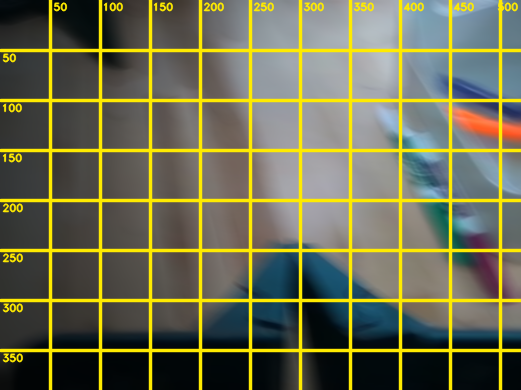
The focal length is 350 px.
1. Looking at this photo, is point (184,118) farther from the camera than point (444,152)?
yes
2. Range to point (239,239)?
The camera sees point (239,239) at a depth of 26.9 centimetres.
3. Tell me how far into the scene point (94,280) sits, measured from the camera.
Point (94,280) is at a depth of 27.2 centimetres.
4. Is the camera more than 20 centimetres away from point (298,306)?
no
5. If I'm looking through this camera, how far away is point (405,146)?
From where the picture was taken, point (405,146) is about 27.3 centimetres away.
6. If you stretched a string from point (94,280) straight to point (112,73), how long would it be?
Measured point to point, point (94,280) and point (112,73) are 23.1 centimetres apart.
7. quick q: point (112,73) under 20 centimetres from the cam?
no
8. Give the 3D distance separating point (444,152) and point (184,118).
The estimated distance from point (184,118) to point (444,152) is 22.5 centimetres.
